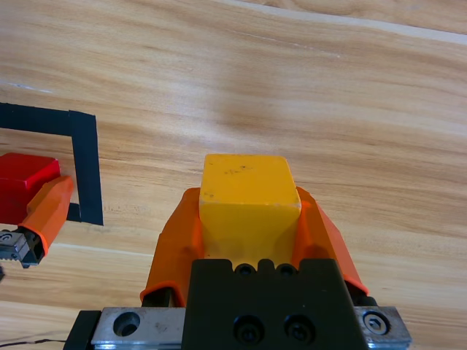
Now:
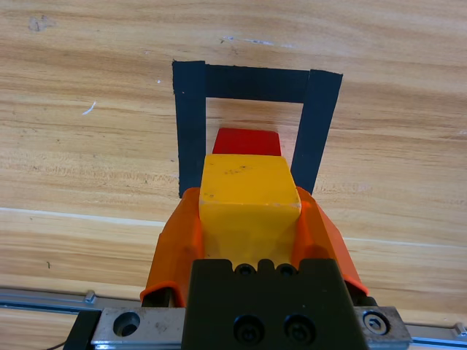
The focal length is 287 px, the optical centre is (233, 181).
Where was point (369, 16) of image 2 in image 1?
[101, 73]
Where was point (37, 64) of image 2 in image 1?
out of view
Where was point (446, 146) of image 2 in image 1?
[197, 178]
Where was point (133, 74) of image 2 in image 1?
out of view
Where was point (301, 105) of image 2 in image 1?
[70, 138]
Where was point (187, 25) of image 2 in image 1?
out of view
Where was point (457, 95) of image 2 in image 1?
[189, 137]
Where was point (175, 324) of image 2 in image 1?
on the gripper
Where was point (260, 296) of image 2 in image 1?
on the gripper
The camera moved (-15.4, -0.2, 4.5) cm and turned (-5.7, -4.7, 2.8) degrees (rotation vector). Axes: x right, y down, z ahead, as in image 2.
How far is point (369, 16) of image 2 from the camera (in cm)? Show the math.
In image 1: (101, 73)
Lens distortion: small
With the camera's turn undone = (101, 73) rotated by (5.7, 4.7, -2.8) degrees = (118, 50)
Parallax in x = 118 − 369 = -251 px
Pixels from centre = 118 − 233 = -115 px
Depth = (focal length × move right − pixels from centre × move ahead) ÷ parallax = (287 × (-15.4) − (-115) × 4.5) ÷ (-251) = (-4419.8 − (-517.5)) ÷ (-251) = -3902.3 ÷ (-251) = 15.5 cm
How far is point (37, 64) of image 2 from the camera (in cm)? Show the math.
In image 1: out of view, so can't triangulate
Depth by eye ≈ 17.7 cm
